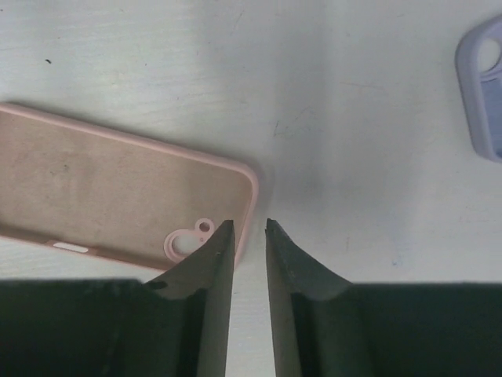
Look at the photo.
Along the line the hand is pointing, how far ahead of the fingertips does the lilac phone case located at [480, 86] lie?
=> Roughly 67 millimeters.
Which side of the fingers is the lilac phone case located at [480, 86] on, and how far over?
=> Right: 125 millimeters.
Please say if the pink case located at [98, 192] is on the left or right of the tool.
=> Left.
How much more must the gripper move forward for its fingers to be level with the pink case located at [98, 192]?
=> Roughly 31 millimeters.
